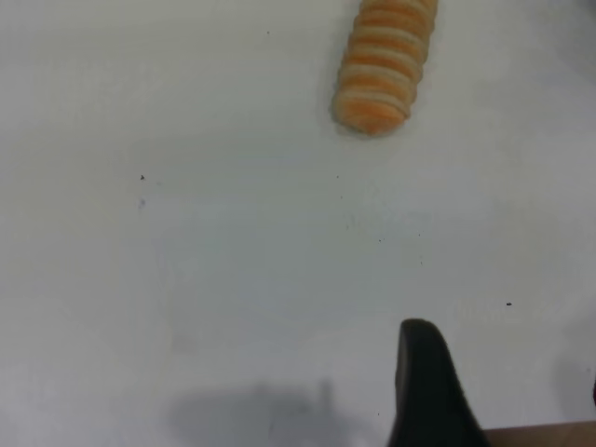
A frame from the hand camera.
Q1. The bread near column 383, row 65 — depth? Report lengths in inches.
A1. 17.4 in.

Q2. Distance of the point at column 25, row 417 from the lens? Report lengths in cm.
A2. 40.1 cm.

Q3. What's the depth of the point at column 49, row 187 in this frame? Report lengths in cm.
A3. 44.6 cm.

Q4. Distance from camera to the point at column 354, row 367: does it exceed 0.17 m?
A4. Yep.

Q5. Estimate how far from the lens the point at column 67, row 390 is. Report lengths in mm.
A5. 406 mm.

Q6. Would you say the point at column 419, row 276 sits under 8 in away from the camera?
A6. Nope.

